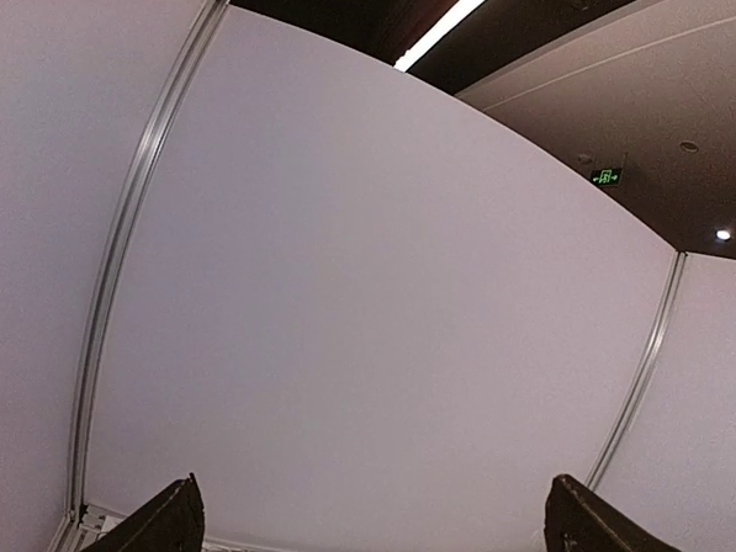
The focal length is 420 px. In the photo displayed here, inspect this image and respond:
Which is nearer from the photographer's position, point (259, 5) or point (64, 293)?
point (64, 293)

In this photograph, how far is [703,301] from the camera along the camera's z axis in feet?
2.679

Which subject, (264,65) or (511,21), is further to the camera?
(511,21)

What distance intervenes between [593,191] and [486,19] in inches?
57.89

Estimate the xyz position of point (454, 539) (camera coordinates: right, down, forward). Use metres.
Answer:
(0.203, 0.614, 0.827)

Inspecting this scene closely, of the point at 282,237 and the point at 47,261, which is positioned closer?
the point at 47,261

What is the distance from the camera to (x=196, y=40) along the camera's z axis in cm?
54.7

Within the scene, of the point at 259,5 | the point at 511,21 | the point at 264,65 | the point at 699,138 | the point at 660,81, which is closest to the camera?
the point at 264,65

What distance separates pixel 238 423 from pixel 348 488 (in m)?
0.254

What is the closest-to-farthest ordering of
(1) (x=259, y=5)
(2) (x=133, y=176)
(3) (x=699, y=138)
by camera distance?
(2) (x=133, y=176) → (3) (x=699, y=138) → (1) (x=259, y=5)

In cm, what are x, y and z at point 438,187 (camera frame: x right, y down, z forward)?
(12.3, -15.5, 71.3)

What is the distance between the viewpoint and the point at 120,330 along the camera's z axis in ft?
1.959

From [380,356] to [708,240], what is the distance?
90.46 inches

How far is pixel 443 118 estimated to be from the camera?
699 millimetres

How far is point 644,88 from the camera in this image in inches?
45.83

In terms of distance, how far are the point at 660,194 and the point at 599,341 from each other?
1.435 m

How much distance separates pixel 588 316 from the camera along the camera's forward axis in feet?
2.775

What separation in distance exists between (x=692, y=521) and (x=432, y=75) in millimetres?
2387

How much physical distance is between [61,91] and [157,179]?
32.6cm

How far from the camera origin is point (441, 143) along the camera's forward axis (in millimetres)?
704

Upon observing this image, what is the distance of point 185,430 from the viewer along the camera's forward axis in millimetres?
643

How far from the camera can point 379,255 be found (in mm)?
698

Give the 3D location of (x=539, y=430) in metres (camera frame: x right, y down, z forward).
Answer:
(0.391, 0.350, 0.849)
